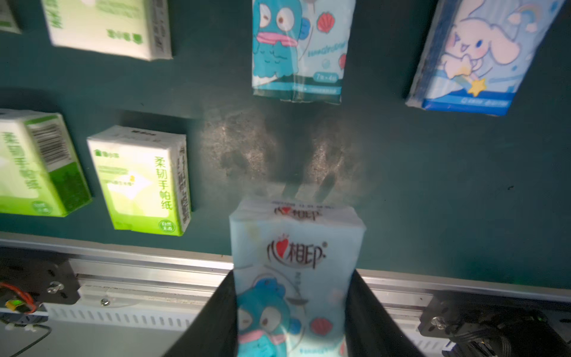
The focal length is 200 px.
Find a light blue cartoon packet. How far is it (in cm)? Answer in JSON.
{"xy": [296, 243], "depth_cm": 7.2}
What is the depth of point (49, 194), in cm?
14.6
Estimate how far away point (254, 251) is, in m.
0.073
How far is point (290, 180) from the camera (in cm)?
17.1
